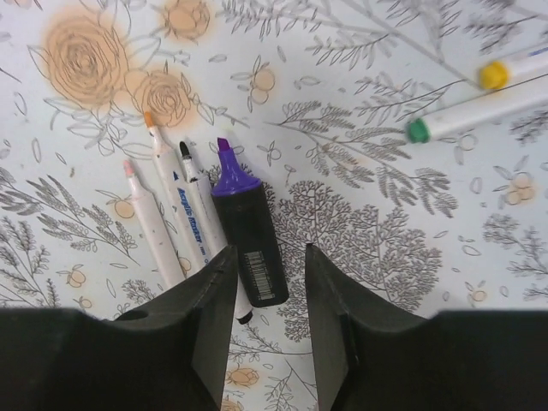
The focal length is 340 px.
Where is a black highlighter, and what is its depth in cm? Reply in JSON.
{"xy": [248, 235], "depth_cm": 17.6}
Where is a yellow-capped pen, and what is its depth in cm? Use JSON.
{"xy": [514, 68], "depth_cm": 14.6}
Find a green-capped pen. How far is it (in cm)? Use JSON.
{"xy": [479, 110], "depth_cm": 15.5}
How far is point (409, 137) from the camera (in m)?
0.169
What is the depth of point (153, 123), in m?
0.173
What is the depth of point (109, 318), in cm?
22.1
